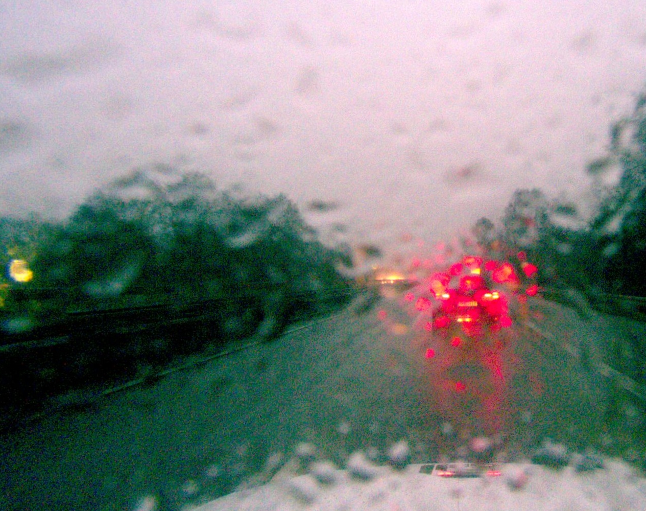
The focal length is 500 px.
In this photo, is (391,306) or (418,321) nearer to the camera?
(418,321)

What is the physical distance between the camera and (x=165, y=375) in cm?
913

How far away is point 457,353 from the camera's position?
11.0m

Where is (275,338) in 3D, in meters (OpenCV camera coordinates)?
(-1.11, 2.21, 14.08)

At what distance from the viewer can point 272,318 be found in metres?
18.1

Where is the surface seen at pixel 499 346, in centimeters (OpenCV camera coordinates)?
(406, 205, 1075)

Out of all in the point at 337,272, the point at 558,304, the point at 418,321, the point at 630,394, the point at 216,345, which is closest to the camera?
the point at 630,394

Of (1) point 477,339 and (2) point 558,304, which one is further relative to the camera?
(2) point 558,304

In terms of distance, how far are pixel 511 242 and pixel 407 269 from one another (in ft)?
34.3

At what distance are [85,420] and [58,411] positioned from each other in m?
0.81

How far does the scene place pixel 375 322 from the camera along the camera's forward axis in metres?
47.8

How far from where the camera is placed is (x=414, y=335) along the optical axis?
37.7ft

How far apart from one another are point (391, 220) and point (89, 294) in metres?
38.8

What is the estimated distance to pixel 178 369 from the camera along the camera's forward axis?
9559 millimetres

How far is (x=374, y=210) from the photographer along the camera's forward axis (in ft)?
157

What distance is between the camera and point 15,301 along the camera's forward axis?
30.7 feet

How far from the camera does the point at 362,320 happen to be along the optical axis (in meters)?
48.0

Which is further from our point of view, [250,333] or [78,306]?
[250,333]

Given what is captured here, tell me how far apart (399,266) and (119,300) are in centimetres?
3765

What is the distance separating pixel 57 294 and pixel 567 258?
42.5m

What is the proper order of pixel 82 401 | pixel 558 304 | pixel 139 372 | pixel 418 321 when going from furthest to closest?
pixel 558 304 > pixel 418 321 > pixel 139 372 > pixel 82 401

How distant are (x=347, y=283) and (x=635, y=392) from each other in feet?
140

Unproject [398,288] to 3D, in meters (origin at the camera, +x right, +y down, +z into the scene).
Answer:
(7.50, 3.17, 47.60)
